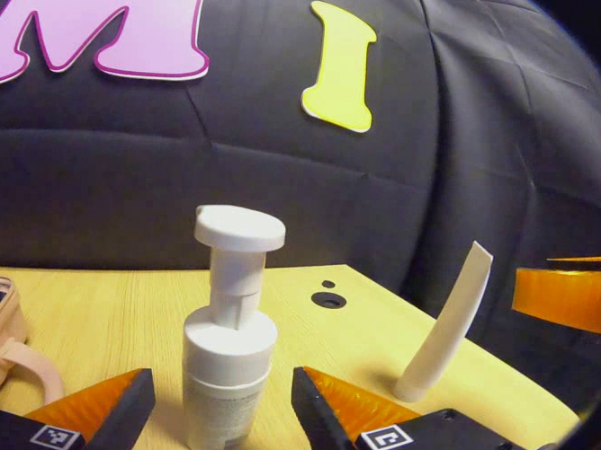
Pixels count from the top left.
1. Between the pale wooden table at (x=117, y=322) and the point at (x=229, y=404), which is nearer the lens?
The point at (x=229, y=404)
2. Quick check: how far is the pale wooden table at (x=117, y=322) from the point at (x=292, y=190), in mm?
348 mm
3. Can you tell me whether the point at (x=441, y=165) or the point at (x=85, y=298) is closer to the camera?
The point at (x=85, y=298)
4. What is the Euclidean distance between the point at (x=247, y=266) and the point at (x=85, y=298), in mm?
336 mm
